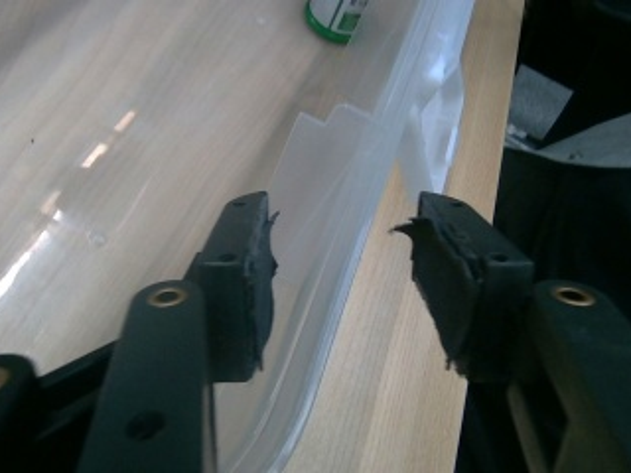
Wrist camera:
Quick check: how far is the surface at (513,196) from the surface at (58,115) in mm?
I get 312mm.

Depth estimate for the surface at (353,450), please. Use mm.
Approximately 166mm.

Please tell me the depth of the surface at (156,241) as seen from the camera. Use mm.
It's 176mm away.

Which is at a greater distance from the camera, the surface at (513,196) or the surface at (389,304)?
The surface at (513,196) is further away.

